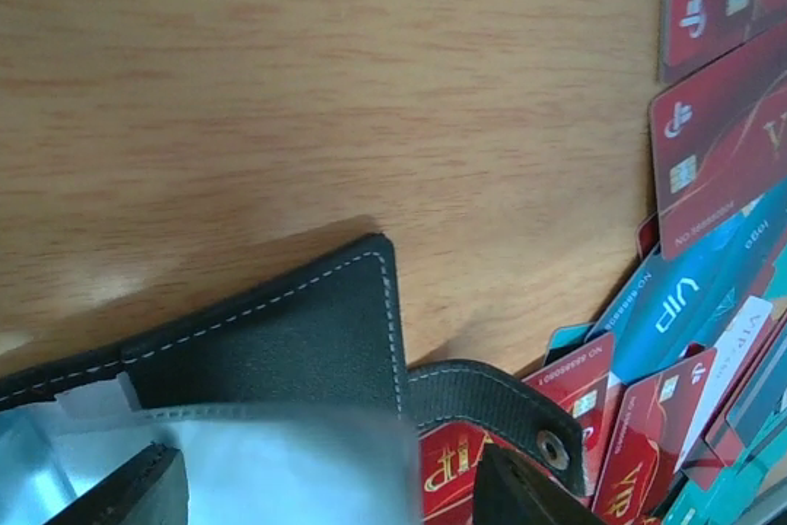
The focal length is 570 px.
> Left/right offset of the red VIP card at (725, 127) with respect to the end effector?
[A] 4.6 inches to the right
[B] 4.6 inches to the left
A
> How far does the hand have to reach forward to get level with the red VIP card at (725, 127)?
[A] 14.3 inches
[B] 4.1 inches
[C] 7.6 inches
B
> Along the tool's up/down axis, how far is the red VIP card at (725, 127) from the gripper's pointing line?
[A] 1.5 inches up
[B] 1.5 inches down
A
